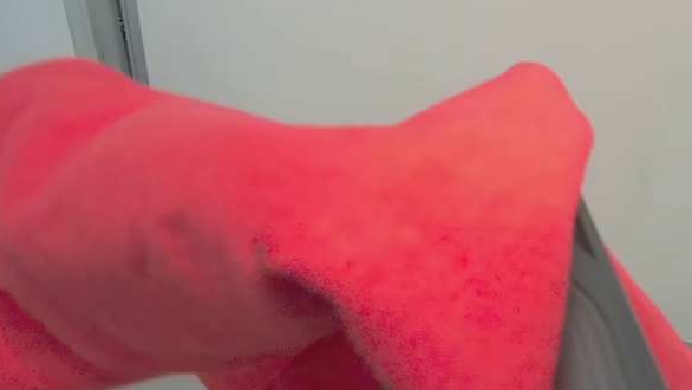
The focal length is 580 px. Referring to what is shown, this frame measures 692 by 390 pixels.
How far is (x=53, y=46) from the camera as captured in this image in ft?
2.40

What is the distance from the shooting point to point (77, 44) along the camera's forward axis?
75.9 cm

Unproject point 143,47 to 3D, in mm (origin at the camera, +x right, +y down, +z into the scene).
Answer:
(-275, -207, 879)

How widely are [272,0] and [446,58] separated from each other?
0.23 m

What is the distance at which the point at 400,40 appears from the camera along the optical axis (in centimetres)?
67.7

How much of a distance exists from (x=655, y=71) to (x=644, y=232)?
201mm

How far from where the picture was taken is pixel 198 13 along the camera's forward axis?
80.2 centimetres

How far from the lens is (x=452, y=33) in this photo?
0.64 metres

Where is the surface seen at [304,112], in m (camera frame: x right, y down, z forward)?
(-0.053, -0.108, 0.795)

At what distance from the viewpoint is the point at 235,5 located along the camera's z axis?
2.515 feet

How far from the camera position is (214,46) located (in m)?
0.82

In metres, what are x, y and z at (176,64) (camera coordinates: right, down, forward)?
(-0.227, -0.182, 0.863)

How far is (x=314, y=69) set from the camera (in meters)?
0.76

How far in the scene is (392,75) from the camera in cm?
70.5

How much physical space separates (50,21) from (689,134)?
2.350 feet
